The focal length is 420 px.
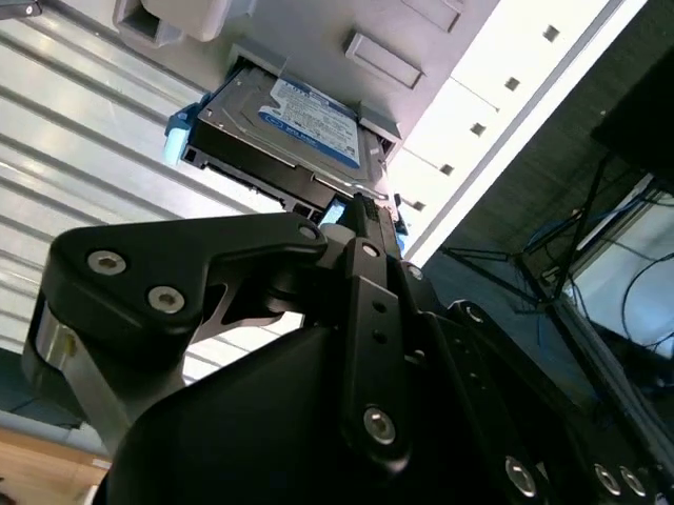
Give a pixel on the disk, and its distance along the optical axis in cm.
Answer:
(290, 130), 20.7 cm

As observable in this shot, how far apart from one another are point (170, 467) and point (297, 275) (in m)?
0.06

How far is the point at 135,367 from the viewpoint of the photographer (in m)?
0.07

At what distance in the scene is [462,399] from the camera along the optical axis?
80 mm

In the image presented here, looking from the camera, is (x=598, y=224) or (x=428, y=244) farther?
(x=598, y=224)

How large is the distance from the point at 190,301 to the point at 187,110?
0.417ft

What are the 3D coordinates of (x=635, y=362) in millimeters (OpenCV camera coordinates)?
(1078, 408, 1483)

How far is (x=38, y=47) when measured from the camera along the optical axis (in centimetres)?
29.7

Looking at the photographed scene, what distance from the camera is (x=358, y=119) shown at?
0.29 meters

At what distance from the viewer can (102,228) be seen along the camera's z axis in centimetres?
8.4

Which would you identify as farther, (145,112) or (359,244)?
(145,112)

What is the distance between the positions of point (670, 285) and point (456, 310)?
1.51 m

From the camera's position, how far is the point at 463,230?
4.228 ft

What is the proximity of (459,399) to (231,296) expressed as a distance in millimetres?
58

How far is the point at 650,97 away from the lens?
1.01m

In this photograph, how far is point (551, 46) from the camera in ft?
0.97

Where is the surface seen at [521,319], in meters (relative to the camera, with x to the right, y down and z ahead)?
(0.676, 0.255, 1.509)

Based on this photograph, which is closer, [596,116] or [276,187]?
[276,187]
